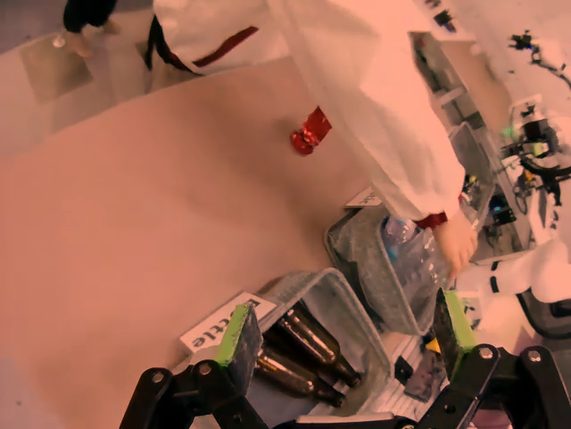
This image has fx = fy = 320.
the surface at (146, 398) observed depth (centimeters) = 8.1
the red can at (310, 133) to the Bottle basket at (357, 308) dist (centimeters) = 28.7
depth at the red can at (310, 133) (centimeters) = 51.9
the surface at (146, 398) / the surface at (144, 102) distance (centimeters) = 45.1
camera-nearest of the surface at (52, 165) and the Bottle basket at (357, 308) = surface at (52, 165)
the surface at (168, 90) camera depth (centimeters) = 45.5
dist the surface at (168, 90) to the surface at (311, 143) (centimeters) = 25.0
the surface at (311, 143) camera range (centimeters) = 53.0
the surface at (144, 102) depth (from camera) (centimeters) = 43.1
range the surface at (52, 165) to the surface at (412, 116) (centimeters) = 43.8
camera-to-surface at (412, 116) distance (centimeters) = 30.9
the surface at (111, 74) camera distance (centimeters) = 124.1
